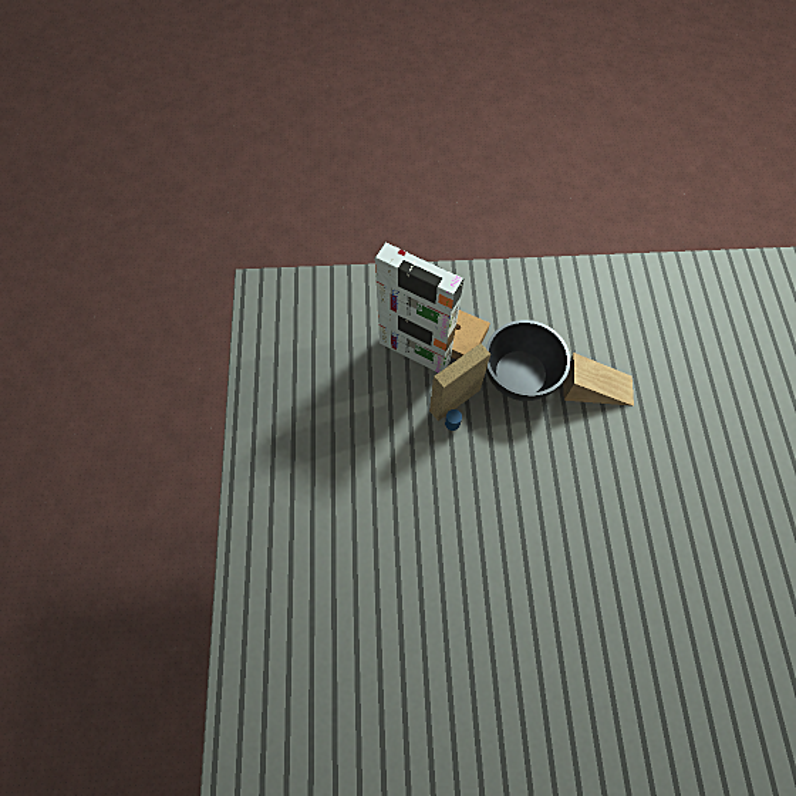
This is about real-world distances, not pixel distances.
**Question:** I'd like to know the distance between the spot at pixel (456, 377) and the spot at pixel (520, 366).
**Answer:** 157 mm.

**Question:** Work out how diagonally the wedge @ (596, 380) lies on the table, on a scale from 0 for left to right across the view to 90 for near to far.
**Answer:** 5°.

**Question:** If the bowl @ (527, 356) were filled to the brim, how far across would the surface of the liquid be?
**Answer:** 103 mm.

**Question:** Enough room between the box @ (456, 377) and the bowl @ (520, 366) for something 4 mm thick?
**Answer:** Yes.

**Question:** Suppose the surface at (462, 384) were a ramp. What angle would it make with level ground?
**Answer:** 90°.

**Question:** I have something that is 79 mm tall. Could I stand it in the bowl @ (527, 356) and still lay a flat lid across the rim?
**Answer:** No.

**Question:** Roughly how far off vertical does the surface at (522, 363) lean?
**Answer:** 90°.

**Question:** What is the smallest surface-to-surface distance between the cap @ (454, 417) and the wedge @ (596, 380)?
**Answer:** 147 mm.

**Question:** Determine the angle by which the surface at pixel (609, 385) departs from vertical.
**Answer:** 60°.

